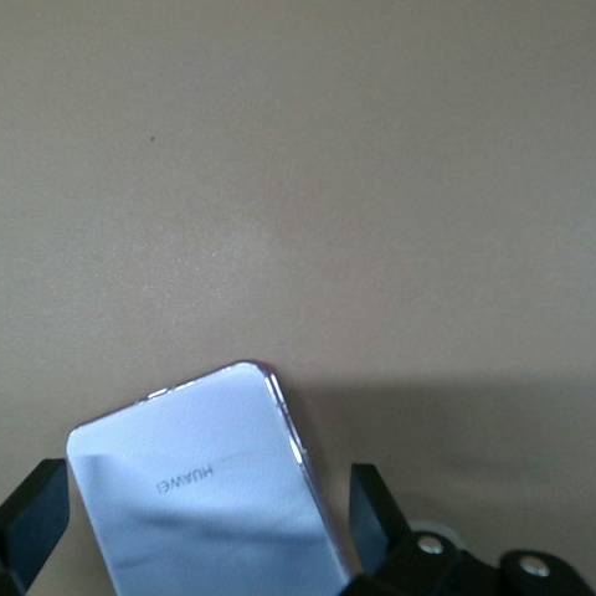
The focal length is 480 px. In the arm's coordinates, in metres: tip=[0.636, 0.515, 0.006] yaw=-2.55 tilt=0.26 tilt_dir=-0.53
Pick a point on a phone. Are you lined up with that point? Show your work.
Phone: pixel (206, 477)
Going straight down, the gripper lands at: (213, 474)
Error right in the image ≈ 0.000 m
Error up in the image ≈ 0.001 m
Image right, in the arm's axes = (cos(yaw), sin(yaw)) = (cos(-2.55), sin(-2.55)) = (-0.830, -0.558)
Image up, in the arm's axes = (-sin(yaw), cos(yaw)) = (0.558, -0.830)
Move = error right × image right + error up × image up = 0.000 × (-0.830, -0.558) + 0.001 × (0.558, -0.830) = (0.001, -0.001) m
Goal = tip + move = (0.636, 0.515) + (0.001, -0.001) = (0.637, 0.514) m
Distance to move = √(0.001² + (-0.001)²) = 0.001 m
Lined up (within 0.02 m)? 0.001 < 0.02, so yes
